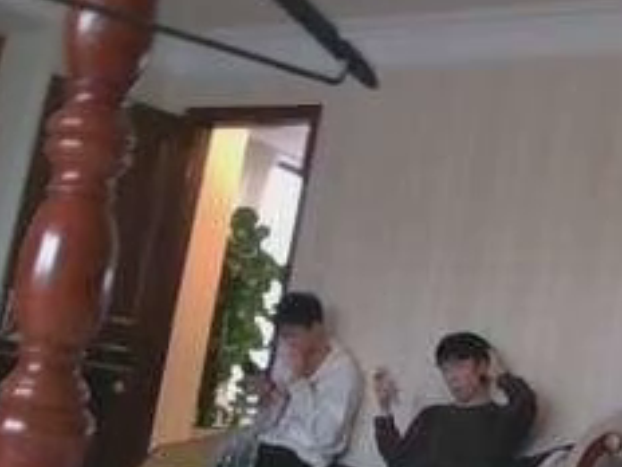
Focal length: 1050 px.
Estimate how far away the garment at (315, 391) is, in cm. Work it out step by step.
Physical size ~ 41.6 cm
Edges: (297, 455), (325, 357)
Size in the image = sqrt((325 - 297)**2 + (455 - 357)**2) = 102 px
Distance from the camera = focal length * physical size / size in the image = 1050 * 41.6 / 102 = 428.2 cm
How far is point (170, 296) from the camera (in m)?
5.380
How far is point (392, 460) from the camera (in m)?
3.913
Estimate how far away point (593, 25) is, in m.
4.295
